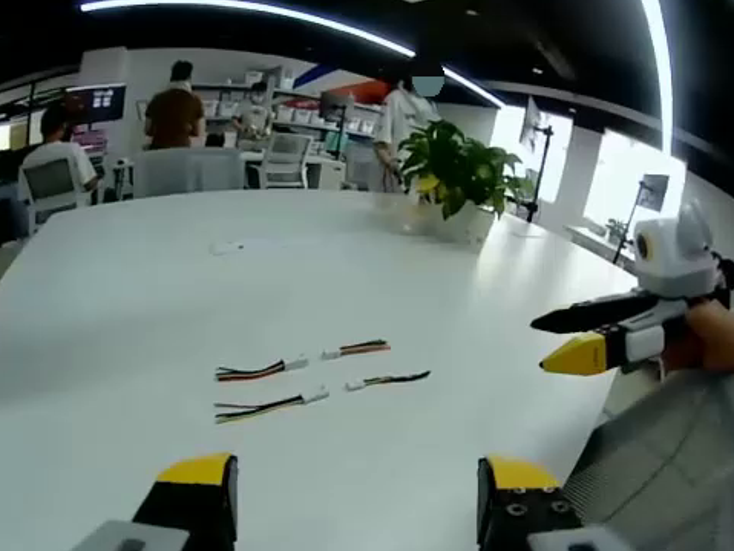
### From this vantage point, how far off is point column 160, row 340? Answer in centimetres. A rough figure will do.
29

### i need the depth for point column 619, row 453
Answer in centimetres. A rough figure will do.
23

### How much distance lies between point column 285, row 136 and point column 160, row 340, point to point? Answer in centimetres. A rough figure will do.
299

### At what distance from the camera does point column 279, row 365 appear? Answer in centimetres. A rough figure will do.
30

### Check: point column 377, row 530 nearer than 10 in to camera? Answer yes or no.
Yes.

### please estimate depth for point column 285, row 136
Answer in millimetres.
2869

